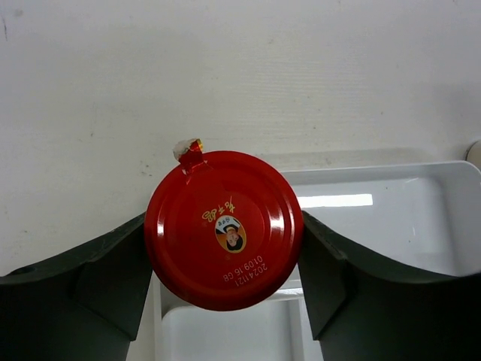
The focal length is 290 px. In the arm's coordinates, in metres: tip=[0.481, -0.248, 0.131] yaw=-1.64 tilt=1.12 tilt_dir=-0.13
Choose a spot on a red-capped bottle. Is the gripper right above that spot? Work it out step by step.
Red-capped bottle: pixel (224, 229)
Going straight down, the gripper lands at: (225, 217)
Error right in the picture ≈ -0.002 m
Error up in the picture ≈ -0.008 m
Picture right, in the arm's axes = (cos(yaw), sin(yaw)) = (cos(-1.64), sin(-1.64)) = (-0.069, -0.998)
Picture up, in the arm's axes = (-sin(yaw), cos(yaw)) = (0.998, -0.069)
Move = error right × picture right + error up × picture up = -0.002 × (-0.069, -0.998) + (-0.008) × (0.998, -0.069) = (-0.008, 0.003) m
Goal = tip + move = (0.481, -0.248) + (-0.008, 0.003) = (0.473, -0.245) m
Length of the move = √((-0.008)² + 0.003²) = 0.009 m
Lined up (within 0.02 m)? 0.009 < 0.02, so yes
